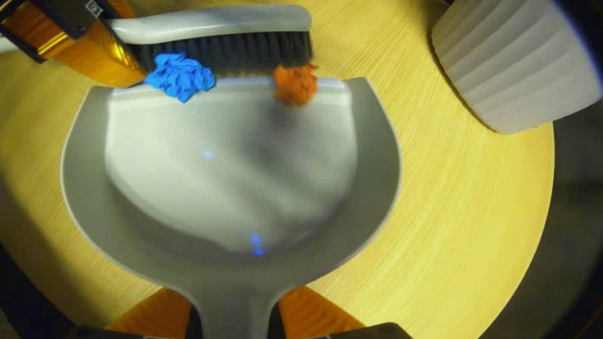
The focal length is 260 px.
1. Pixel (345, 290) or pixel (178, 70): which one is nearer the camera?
Pixel (178, 70)
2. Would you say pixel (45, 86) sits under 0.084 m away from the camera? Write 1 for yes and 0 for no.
0
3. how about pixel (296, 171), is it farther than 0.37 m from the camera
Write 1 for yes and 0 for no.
0
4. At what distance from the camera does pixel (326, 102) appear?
0.184 m
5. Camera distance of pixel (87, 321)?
0.128 m
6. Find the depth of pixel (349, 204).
0.165 m
